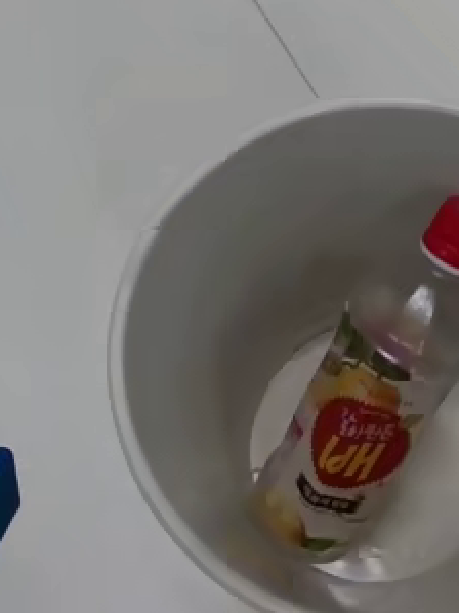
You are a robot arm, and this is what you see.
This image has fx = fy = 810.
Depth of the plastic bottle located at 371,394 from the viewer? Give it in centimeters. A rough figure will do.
37 cm.
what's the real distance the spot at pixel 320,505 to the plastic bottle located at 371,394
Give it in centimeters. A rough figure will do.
approx 6 cm
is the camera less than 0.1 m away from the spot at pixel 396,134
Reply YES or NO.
NO
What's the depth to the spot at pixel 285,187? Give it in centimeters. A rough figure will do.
Maybe 36 cm.
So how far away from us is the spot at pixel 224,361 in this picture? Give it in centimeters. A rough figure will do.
It's roughly 43 cm from the lens.
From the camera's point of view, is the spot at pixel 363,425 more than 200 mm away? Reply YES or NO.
YES
